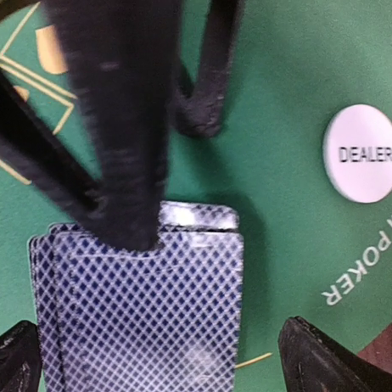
The fingertips will meet the white DEALER disc @ column 362, row 152 after a gripper-frame move of 9.5 centimeters right, 5.7 centimeters up and 4.5 centimeters forward.
